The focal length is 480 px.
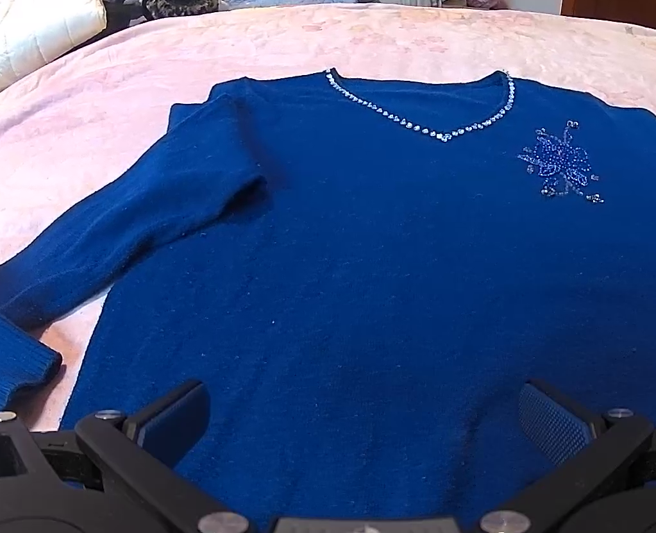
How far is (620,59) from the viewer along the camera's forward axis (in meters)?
0.512

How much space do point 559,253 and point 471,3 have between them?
196.9 centimetres

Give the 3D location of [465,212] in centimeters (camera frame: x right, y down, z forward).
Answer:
(8.5, -3.4, 29.0)

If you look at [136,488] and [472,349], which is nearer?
[136,488]

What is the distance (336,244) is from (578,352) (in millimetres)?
146

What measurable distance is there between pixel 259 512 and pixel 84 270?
0.182 meters

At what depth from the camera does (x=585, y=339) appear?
0.210m

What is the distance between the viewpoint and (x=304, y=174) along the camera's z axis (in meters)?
0.332

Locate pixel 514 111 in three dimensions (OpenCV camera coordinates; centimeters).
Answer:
(16.4, -13.9, 38.9)

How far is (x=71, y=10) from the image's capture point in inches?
25.43

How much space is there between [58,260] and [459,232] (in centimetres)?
26.0

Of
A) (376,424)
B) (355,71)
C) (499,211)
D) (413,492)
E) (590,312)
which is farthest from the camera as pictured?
(355,71)

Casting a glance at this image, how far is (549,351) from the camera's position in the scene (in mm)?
207

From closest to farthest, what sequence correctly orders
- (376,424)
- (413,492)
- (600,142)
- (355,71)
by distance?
(413,492) → (376,424) → (600,142) → (355,71)

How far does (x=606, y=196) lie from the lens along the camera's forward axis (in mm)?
293

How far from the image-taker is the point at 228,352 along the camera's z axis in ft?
0.745

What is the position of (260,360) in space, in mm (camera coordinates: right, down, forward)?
(-32, 44, 222)

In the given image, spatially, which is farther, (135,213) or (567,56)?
(567,56)

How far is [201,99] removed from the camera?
1.484 feet

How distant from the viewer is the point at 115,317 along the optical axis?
0.807ft

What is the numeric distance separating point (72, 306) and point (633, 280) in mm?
329

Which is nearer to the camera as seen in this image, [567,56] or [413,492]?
[413,492]

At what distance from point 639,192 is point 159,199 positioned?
337 mm
